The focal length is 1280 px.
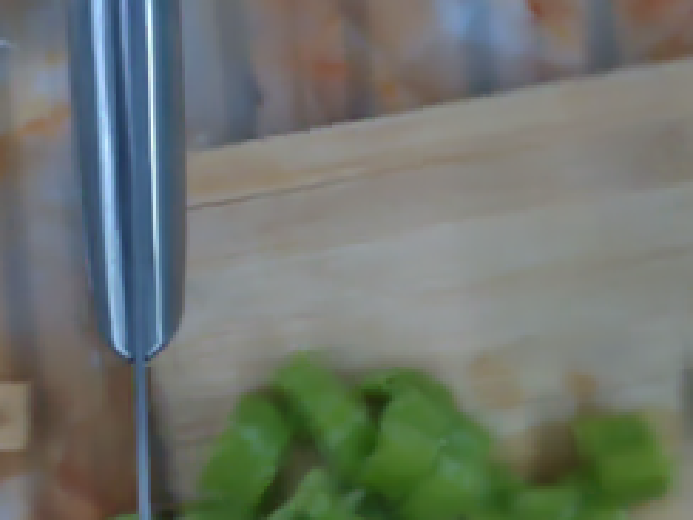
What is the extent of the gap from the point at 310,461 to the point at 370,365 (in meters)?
0.037

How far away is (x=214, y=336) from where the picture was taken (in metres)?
0.406

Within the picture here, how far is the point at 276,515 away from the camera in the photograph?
396 mm

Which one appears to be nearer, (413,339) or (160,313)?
(160,313)

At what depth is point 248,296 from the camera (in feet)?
1.339

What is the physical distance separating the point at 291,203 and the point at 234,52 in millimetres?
57

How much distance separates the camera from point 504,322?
420 millimetres

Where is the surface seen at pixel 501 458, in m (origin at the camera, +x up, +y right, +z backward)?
(-0.063, 0.049, -0.418)

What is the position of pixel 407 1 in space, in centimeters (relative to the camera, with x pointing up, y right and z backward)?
(8.6, 2.0, -43.6)

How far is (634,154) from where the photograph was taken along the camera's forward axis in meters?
0.426

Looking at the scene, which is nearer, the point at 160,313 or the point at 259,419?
the point at 160,313

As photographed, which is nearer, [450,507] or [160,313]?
[160,313]

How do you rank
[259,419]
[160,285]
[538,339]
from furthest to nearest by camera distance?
[538,339] → [259,419] → [160,285]

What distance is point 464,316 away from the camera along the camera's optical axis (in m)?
0.418

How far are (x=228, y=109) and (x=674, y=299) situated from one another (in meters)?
0.155

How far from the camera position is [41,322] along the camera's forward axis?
0.417m

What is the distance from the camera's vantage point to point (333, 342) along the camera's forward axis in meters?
0.412

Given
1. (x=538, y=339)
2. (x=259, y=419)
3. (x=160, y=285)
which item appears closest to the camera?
(x=160, y=285)

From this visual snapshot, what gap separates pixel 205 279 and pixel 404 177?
7.1 centimetres

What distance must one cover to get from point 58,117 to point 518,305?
0.531ft

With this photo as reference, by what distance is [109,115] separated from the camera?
16.7cm

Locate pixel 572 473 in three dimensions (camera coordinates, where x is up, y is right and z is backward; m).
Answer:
(-0.068, 0.071, -0.421)

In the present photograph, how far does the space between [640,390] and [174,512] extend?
0.153 meters
